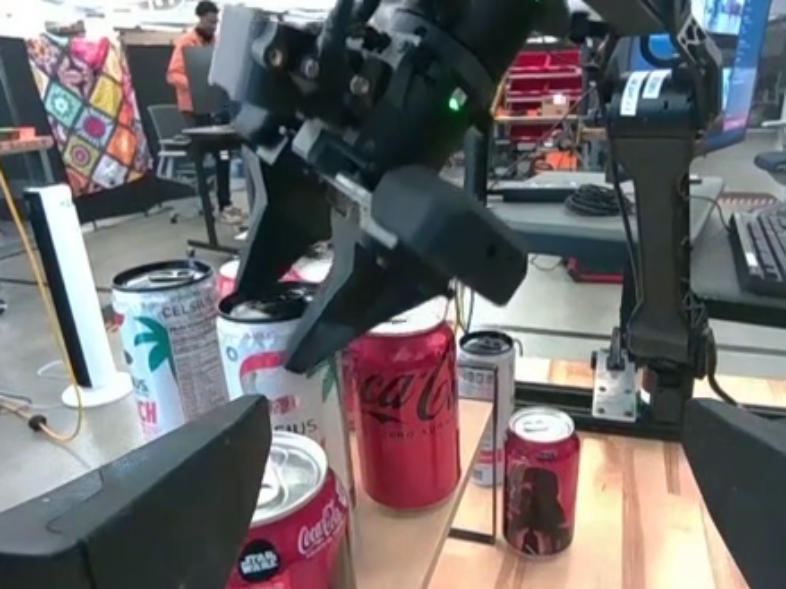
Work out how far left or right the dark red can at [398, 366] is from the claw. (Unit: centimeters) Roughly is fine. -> Just about 3 centimeters left.
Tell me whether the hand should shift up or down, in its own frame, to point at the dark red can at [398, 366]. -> Shift down.
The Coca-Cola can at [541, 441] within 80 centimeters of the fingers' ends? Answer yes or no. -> Yes.
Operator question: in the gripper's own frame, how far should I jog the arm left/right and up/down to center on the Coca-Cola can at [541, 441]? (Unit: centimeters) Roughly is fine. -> Move 8 centimeters right and 20 centimeters down.
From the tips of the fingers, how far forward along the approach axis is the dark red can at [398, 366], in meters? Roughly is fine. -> 0.20 meters ahead.
